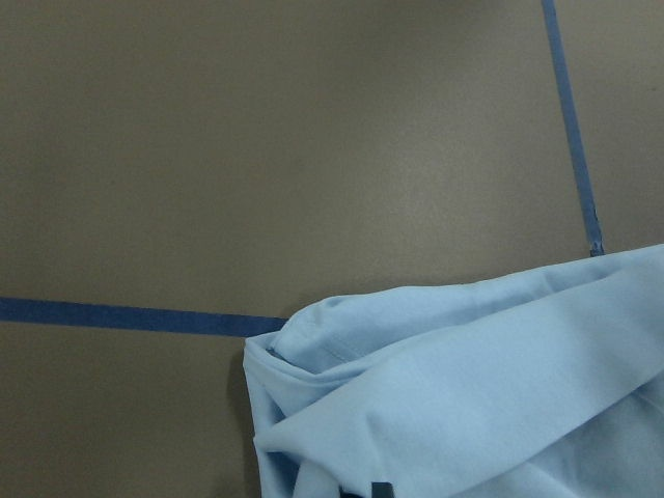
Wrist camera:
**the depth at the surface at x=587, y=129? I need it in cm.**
30.9cm.

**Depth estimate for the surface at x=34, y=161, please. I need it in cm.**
23.1cm.

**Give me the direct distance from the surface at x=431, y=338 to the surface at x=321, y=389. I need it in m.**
0.053m.

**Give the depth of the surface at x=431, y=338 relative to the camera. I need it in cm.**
21.0cm.

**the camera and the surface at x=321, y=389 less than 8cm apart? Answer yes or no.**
No.

